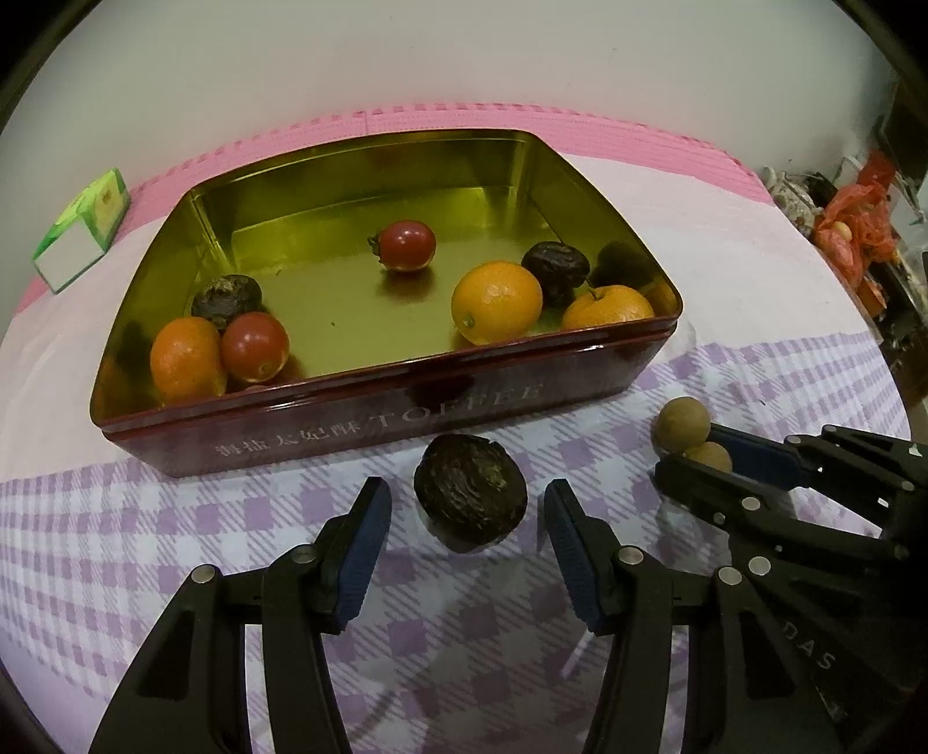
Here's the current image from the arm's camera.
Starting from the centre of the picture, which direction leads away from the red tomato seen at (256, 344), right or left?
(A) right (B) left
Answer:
A
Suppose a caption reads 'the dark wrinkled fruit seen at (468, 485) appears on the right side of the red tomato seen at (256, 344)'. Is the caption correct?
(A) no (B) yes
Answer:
B
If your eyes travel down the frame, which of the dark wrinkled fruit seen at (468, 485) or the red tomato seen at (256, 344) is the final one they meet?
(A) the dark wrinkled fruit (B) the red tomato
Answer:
A
